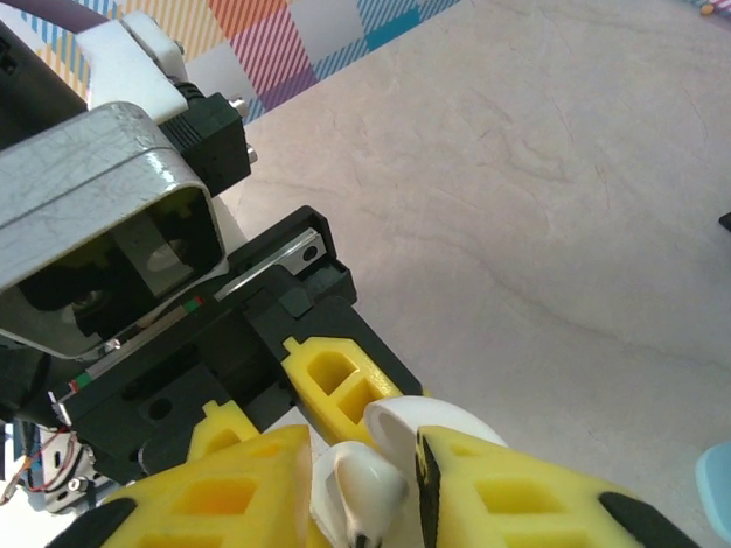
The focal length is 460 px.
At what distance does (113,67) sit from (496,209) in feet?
1.250

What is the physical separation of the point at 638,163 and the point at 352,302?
368 mm

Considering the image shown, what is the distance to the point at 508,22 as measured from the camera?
56.4 cm

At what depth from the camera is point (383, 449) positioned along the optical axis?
0.338 feet

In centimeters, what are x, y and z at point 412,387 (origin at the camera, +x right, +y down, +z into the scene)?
(1.3, 3.0, 12.2)

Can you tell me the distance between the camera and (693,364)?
0.326 m

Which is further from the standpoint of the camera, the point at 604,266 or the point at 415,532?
the point at 604,266

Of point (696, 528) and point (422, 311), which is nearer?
point (696, 528)

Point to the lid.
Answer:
(429, 421)

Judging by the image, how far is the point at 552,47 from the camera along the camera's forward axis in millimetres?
523

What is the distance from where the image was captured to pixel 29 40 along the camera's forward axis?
1.562 feet

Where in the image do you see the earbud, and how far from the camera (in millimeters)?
(370, 491), 91 millimeters

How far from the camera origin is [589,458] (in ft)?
1.026

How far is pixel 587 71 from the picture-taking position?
491 millimetres

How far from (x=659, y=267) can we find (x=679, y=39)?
283 millimetres

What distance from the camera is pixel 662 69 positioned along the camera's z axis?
46.7 cm

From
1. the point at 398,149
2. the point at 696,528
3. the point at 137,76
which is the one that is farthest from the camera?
the point at 398,149

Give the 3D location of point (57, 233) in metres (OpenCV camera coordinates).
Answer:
(-0.048, -0.006, 0.071)

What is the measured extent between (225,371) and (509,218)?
1.134 feet
